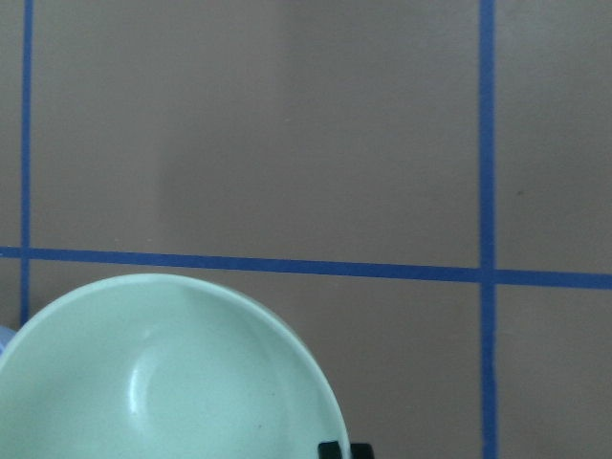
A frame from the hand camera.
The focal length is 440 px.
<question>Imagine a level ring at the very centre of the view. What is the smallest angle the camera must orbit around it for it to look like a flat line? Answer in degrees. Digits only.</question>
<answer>75</answer>
